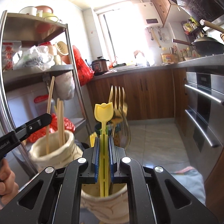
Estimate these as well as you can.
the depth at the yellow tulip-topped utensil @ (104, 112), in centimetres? ~13.4 cm
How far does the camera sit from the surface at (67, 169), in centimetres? ~6.3 cm
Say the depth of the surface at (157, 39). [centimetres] ~139.8 cm
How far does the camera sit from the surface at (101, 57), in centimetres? ~152.3 cm
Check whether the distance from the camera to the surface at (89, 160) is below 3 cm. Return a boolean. False
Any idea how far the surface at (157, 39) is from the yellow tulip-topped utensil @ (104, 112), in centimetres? ~195.9 cm
